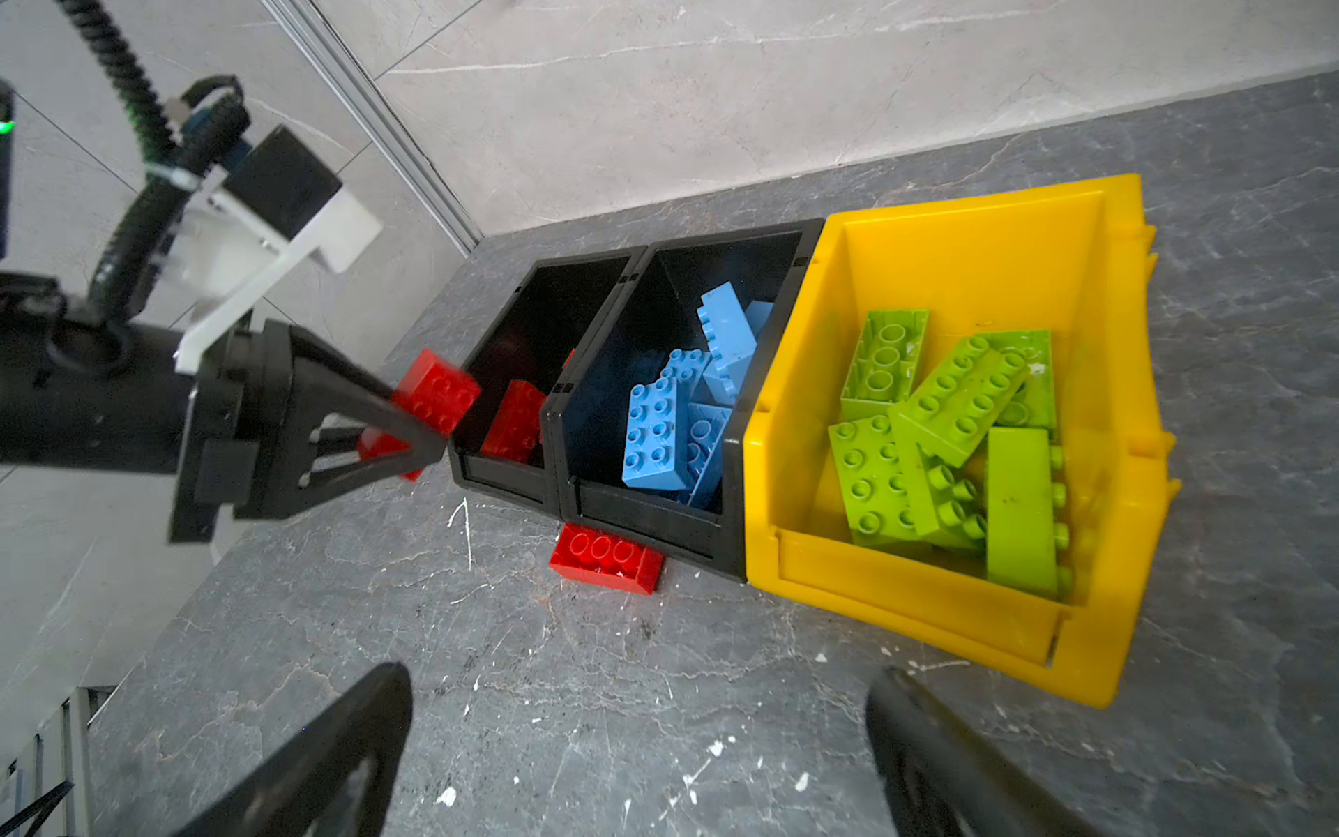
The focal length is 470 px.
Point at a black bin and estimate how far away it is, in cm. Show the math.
Location: (760, 259)
Edges: (635, 539), (701, 237)
Span in the image = sqrt((701 - 635)^2 + (539 - 237)^2) = 309 px
Real span ≈ 17.5 cm
Depth = focal length * real span / span in the image = 470 * 17.5 / 309 = 26.6 cm
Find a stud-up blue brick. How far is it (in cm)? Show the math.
Location: (657, 405)
Edges: (626, 436), (686, 433)
Span in the image = sqrt((686 - 626)^2 + (436 - 433)^2) = 60 px
Real span ≈ 3.5 cm
Depth = focal length * real span / span in the image = 470 * 3.5 / 60 = 27.4 cm
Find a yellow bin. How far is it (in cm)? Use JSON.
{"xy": [1039, 257], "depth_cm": 21.9}
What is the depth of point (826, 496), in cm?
23.7
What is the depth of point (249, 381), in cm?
18.2
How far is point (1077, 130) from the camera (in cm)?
31.5
